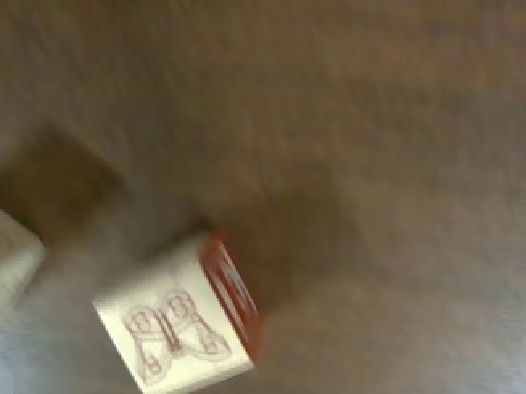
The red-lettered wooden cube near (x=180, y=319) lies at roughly 12.7 centimeters from the camera.
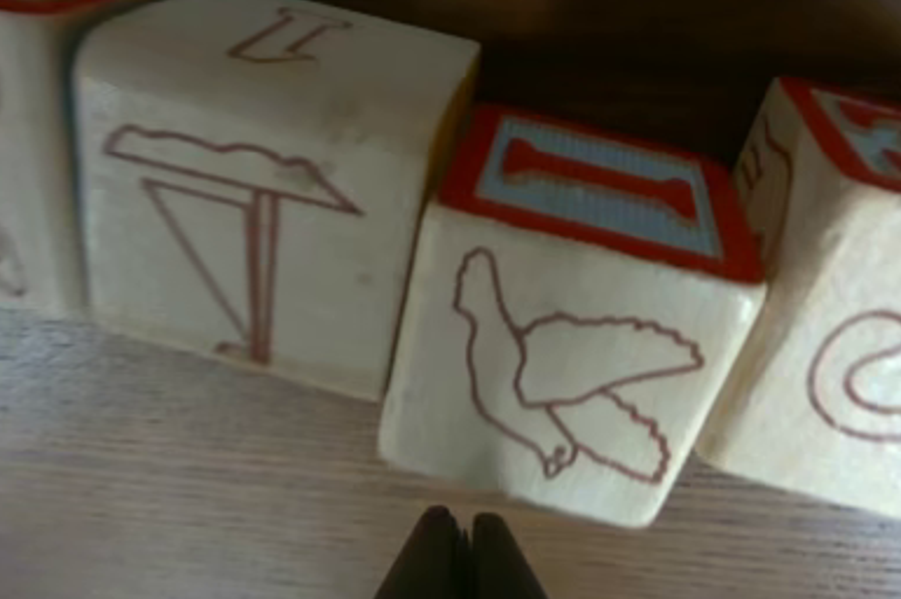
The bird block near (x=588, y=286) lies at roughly 6.4 centimeters from the camera.
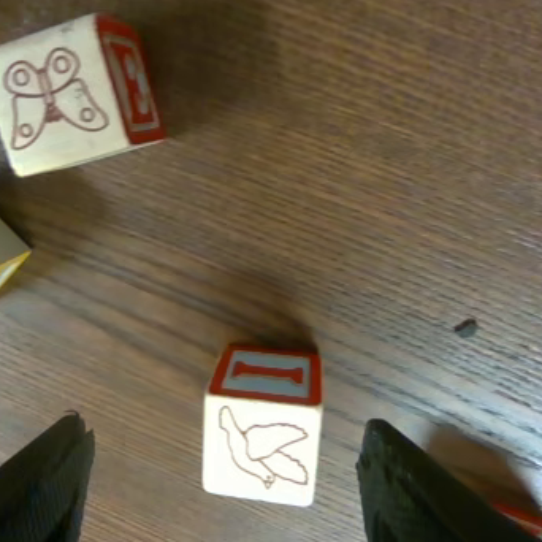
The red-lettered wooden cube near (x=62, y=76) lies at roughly 11.4 centimeters from the camera.
